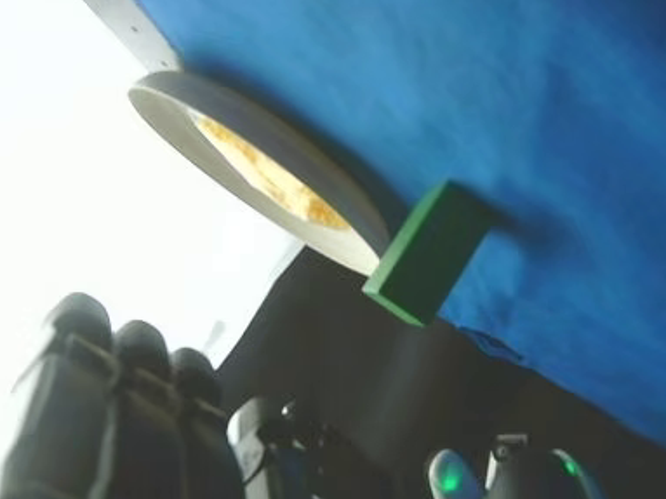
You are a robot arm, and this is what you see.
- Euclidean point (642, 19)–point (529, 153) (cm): 7.5
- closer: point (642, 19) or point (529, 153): point (642, 19)
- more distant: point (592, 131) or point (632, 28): point (592, 131)
